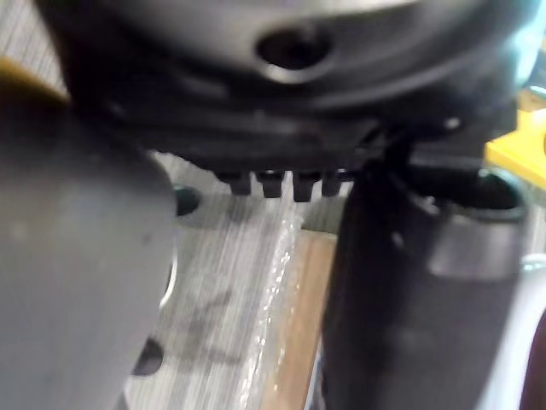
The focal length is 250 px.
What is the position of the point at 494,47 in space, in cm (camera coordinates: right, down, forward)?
(3.4, -2.8, 4.1)

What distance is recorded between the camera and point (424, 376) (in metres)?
0.061

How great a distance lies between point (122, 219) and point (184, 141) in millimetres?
27

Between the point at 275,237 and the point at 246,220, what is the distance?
8.7cm

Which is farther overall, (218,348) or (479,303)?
(218,348)

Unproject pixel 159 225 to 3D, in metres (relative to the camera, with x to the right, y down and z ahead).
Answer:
(-0.038, 0.002, 0.078)

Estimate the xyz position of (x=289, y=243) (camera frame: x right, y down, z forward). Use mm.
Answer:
(15, 68, 674)

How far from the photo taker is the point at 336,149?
0.059 m

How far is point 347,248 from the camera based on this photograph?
0.067m

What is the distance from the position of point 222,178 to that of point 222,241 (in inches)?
22.37

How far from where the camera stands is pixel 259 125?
0.177 feet

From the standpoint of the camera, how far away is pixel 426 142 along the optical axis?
56mm

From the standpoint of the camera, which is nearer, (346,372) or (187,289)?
(346,372)

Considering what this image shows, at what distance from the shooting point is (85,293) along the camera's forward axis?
0.060m

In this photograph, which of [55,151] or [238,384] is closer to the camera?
[55,151]

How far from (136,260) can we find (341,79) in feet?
0.226

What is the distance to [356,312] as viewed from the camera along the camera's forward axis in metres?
0.065

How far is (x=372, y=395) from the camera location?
6.7cm

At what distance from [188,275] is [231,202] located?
20.7 centimetres

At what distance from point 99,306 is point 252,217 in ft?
1.933

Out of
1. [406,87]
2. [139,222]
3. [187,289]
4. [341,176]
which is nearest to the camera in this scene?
[406,87]

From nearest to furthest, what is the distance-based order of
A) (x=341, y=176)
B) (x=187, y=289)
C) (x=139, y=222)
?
(x=139, y=222), (x=341, y=176), (x=187, y=289)

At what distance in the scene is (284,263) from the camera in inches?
26.42
